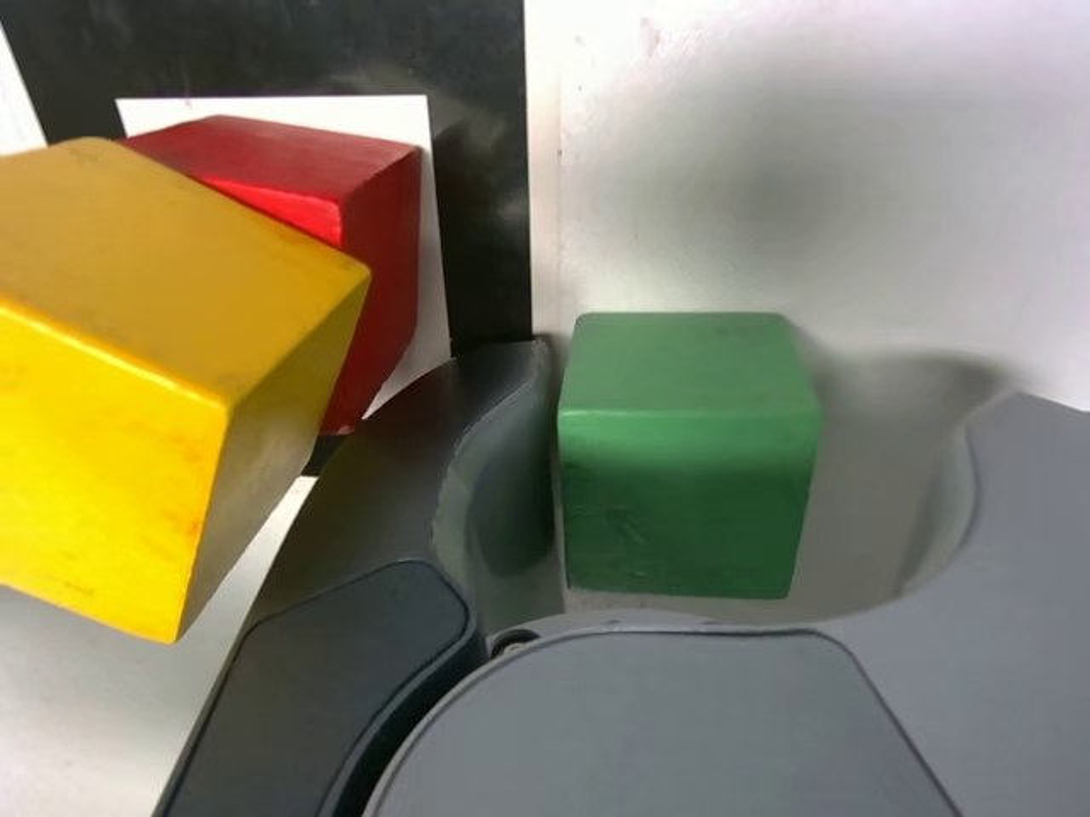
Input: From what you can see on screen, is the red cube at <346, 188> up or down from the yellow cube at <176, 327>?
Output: up
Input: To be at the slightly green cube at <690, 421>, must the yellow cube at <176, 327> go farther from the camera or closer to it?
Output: farther
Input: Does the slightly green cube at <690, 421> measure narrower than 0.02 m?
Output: no
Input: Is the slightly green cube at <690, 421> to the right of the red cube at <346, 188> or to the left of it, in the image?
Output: right
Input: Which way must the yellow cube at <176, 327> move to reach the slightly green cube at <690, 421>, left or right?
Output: right
